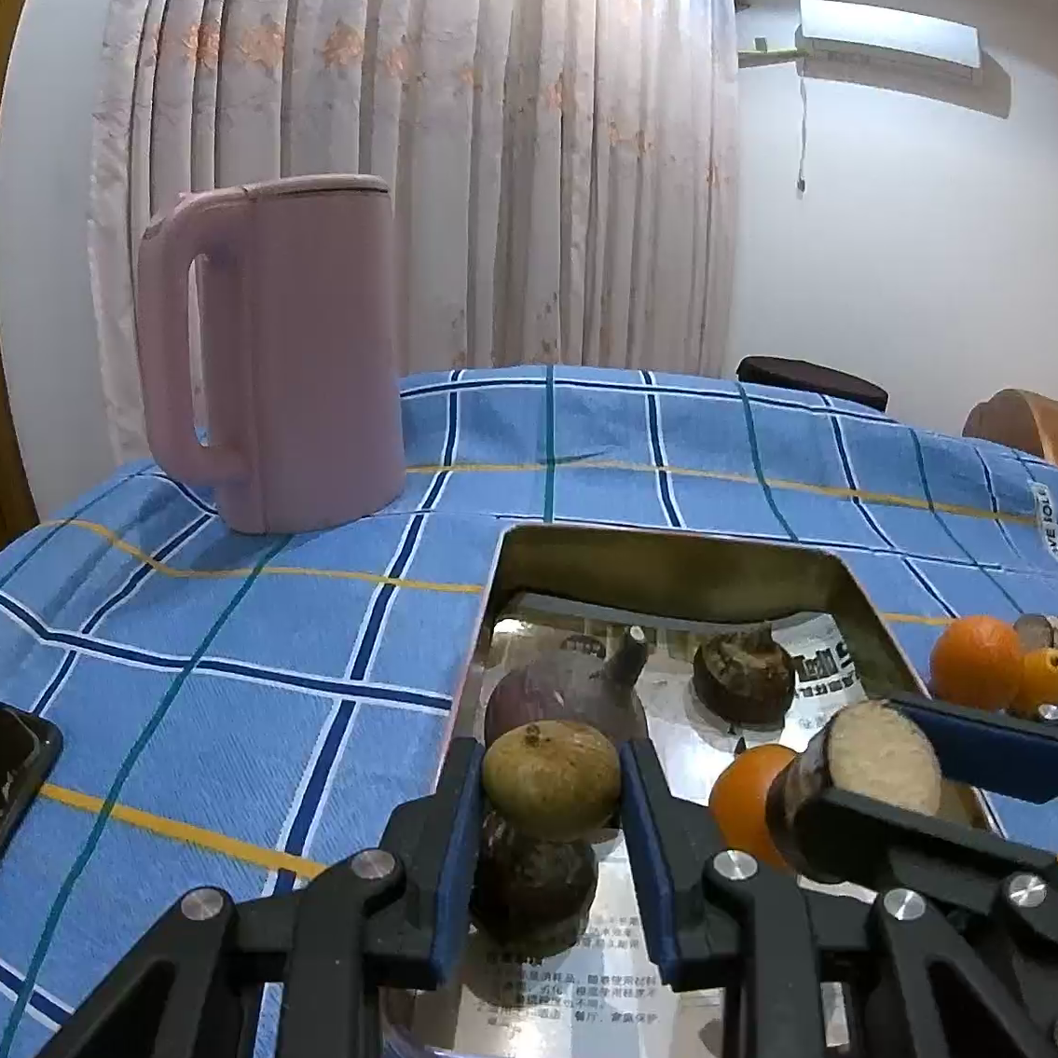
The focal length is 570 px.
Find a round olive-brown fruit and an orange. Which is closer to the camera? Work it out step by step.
Round olive-brown fruit: at (552, 778), depth ≈ 10.5 cm
Orange: at (746, 790), depth ≈ 14.6 cm
Compare the depths: 10.5 < 14.6
Answer: round olive-brown fruit
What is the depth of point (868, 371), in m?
2.156
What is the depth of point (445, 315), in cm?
114.2
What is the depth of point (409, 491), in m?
0.382
